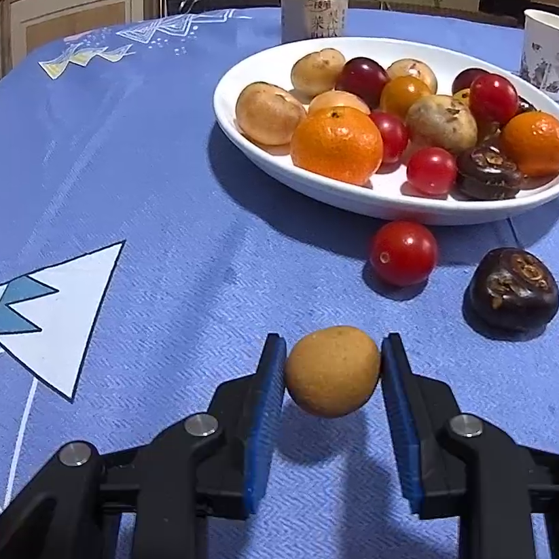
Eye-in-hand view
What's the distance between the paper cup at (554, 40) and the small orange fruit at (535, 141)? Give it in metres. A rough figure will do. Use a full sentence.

A string stretched from the paper cup at (554, 40) to the small orange fruit at (535, 141) would measure 0.20 m.

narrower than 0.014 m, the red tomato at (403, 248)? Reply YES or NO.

NO.

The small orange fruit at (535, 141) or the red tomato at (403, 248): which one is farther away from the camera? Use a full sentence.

Of the small orange fruit at (535, 141) and the red tomato at (403, 248), the one with the larger depth is the small orange fruit.

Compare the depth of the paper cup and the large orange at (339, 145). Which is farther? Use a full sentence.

In terms of distance to the camera, between the paper cup and the large orange at (339, 145) the larger belongs to the paper cup.

